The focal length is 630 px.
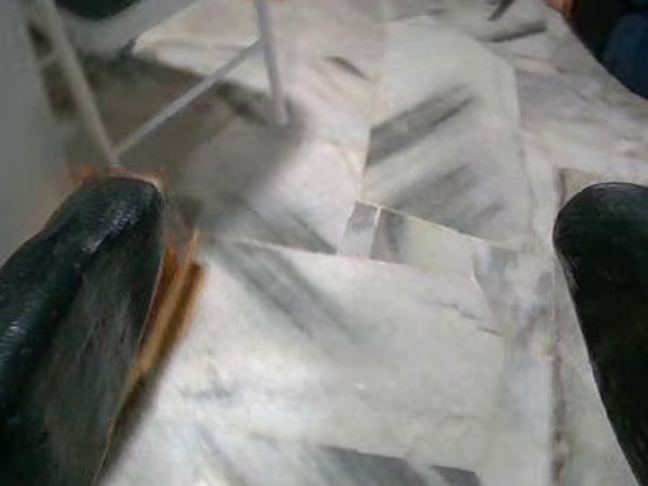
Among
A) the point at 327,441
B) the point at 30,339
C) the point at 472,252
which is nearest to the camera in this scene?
the point at 30,339

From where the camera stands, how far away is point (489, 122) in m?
1.294

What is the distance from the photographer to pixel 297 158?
1162mm

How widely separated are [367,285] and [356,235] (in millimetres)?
100

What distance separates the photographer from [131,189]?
8.9 cm

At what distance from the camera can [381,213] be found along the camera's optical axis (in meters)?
1.101

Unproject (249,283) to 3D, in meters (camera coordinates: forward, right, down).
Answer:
(0.980, -0.117, 0.062)

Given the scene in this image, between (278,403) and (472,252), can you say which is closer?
(278,403)

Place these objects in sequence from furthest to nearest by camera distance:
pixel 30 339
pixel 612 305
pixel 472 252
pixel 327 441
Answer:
1. pixel 472 252
2. pixel 327 441
3. pixel 612 305
4. pixel 30 339

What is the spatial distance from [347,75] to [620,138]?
0.591 meters

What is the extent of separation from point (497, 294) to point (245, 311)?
0.403 m

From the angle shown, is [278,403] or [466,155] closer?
[278,403]

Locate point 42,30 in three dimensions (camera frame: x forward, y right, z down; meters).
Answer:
(0.756, -0.353, -0.266)

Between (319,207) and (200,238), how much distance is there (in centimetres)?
21.3

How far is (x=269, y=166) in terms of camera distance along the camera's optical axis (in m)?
1.139

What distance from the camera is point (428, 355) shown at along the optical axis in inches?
37.19

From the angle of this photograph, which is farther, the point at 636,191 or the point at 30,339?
the point at 636,191

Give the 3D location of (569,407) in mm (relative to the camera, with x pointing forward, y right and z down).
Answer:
(928, 350, 232)

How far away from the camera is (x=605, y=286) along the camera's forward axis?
89 millimetres

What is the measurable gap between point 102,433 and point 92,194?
0.102 feet

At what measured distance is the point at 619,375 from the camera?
8.7 centimetres

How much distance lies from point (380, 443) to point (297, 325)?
201mm

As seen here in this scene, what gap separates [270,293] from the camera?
97.3cm
